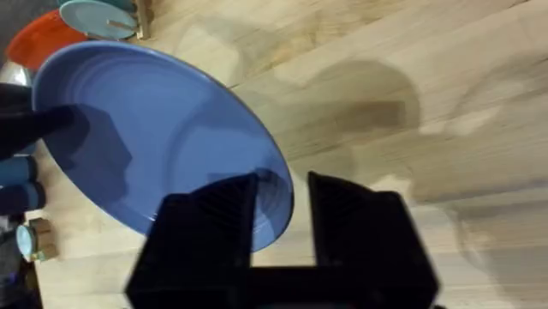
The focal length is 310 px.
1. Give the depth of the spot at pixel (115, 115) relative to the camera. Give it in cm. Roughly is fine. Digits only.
21
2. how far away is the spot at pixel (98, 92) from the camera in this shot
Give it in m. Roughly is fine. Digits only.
0.19
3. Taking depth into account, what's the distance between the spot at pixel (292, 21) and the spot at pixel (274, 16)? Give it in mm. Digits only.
31
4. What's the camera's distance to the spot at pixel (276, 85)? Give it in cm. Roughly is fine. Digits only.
45
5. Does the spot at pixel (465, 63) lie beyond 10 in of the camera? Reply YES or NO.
YES
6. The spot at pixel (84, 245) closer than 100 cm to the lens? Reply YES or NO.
YES
